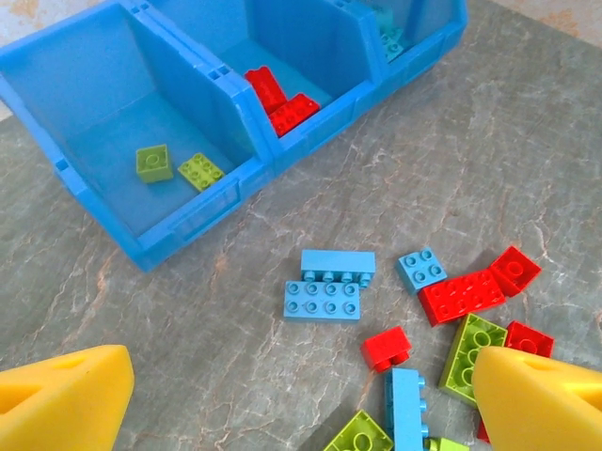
How far am I from the bin @ (x=188, y=216), measured at the fingertips?
Answer: around 24.6 centimeters
Align with the loose bricks @ (x=324, y=301): left or right?
Answer: right
If I'm looking through this camera, how far away is the loose bricks @ (x=324, y=301)?
Answer: around 31.5 centimeters
